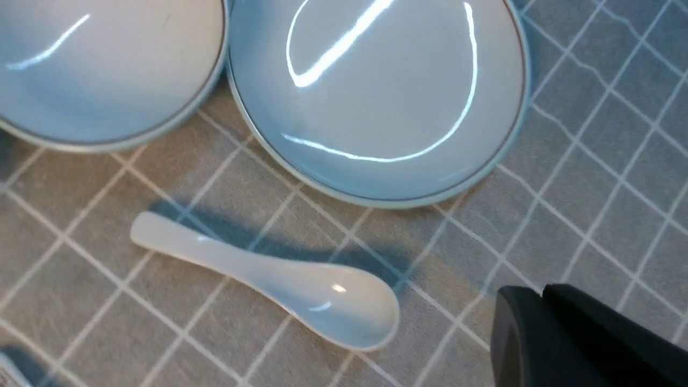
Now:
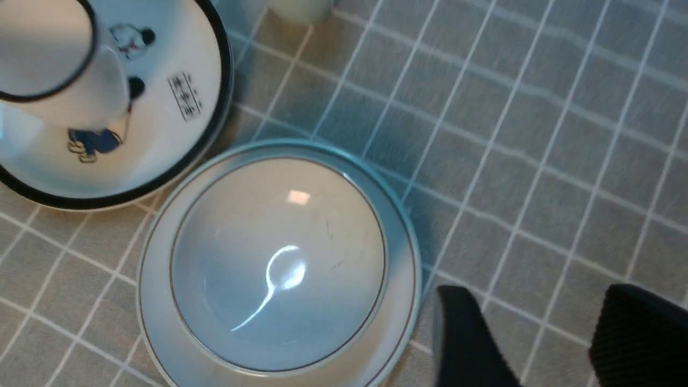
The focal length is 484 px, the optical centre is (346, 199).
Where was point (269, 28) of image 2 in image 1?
out of view
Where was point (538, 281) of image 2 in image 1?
[619, 145]
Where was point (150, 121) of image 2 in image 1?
out of view
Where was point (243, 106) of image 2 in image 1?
out of view
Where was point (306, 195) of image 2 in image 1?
out of view
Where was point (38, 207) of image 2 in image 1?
out of view
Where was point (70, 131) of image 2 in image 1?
out of view
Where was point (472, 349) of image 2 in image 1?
on the gripper
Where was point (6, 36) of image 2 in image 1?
out of view
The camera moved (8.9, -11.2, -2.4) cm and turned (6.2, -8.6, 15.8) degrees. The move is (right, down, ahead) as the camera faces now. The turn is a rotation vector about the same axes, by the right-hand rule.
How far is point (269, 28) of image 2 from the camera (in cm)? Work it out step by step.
Match in image 1: out of view, so can't triangulate
Depth by eye: about 37.5 cm
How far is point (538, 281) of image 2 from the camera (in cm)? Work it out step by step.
Match in image 1: (619, 145)
Lens distortion: small
With the camera's turn undone = (619, 145) rotated by (-6.2, 8.6, -15.8) degrees = (697, 105)
Shift in y = 105 - 281 = -176 px
Pixels from centre = 105 - 199 = -94 px
Depth = (focal length * move down - pixels from centre * move ahead) / shift = (484 * (-11.2) - (-94) * (-2.4)) / (-176) = (-5420.8 - 225.6) / (-176) = -5646.4 / (-176) = 32.1 cm
